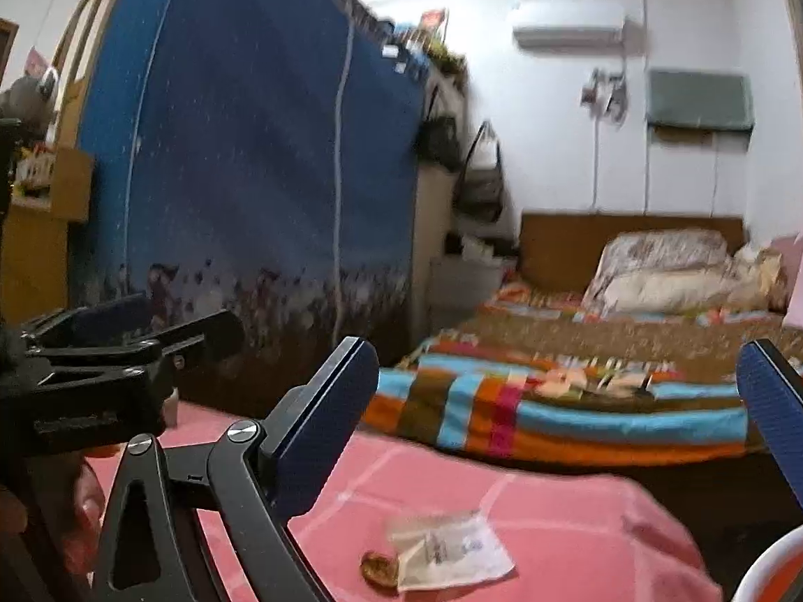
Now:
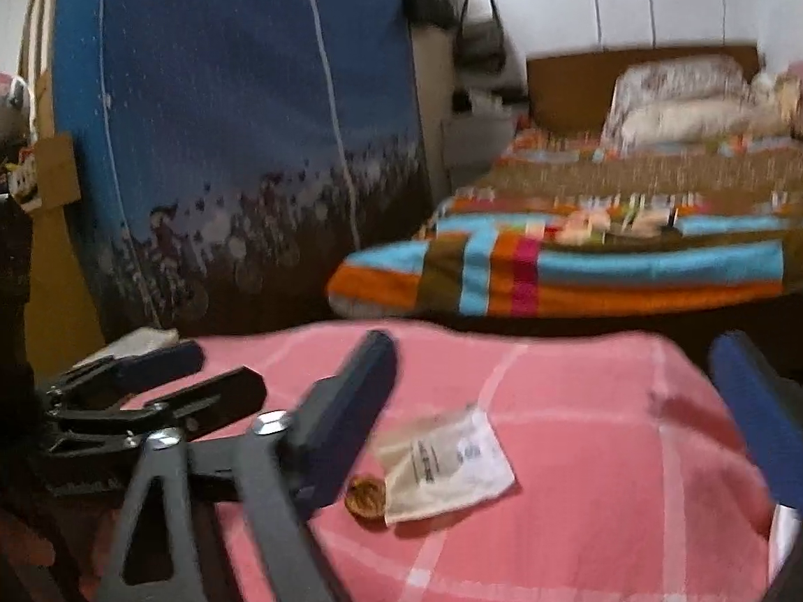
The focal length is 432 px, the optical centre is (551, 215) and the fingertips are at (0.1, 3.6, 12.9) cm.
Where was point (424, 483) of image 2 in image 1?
[434, 564]
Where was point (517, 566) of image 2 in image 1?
out of view
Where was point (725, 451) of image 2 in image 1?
[684, 566]
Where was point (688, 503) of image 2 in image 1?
[654, 596]
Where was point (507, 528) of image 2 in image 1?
[505, 601]
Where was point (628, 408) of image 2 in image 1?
[605, 526]
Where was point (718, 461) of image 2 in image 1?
[679, 571]
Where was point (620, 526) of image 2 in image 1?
out of view
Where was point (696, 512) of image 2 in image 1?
out of view
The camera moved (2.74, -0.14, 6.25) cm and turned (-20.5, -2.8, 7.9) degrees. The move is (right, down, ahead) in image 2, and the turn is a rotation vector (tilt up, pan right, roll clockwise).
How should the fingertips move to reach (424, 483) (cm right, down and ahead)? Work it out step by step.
Same point in image 1: (434, 564)
Lens distortion: too large to triangulate
Depth by eye ≈ 16.7 cm
Right of the camera ≈ -5.9 cm
Down from the camera ≈ 12.5 cm
From the fingertips = (right, down, depth) − fingertips = (-5.9, 12.5, 16.7) − (0.1, 3.6, 12.9) = (-6.0, 8.9, 3.8) cm
Between the fingers? no
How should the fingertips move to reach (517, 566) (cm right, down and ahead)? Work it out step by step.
Same point in image 1: out of view, so can't triangulate
Depth by eye ≈ 12.7 cm
Right of the camera ≈ -1.3 cm
Down from the camera ≈ 13.7 cm
From the fingertips = (right, down, depth) − fingertips = (-1.3, 13.7, 12.7) − (0.1, 3.6, 12.9) = (-1.4, 10.1, -0.2) cm
Between the fingers? no
